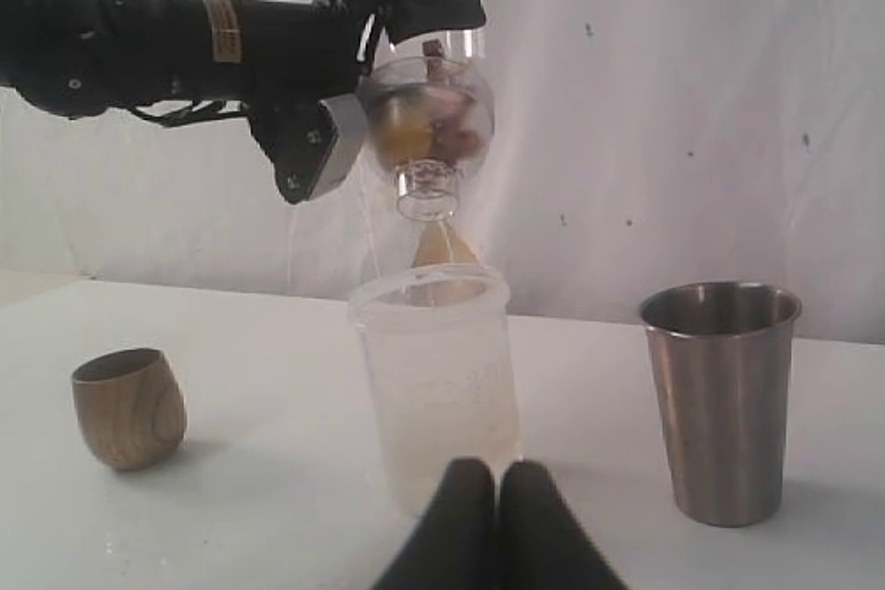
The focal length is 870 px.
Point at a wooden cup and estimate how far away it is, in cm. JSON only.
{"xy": [126, 393], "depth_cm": 66.0}
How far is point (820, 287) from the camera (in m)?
0.761
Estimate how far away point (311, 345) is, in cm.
94.1
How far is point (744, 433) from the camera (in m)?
0.476
